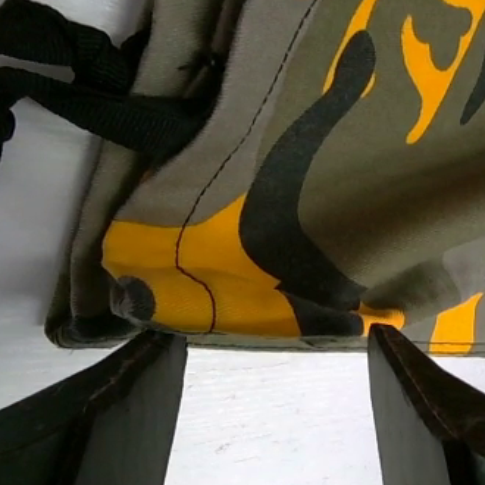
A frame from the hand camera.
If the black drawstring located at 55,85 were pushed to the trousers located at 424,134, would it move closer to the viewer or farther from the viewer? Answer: farther
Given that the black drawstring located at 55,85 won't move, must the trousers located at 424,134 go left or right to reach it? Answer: left
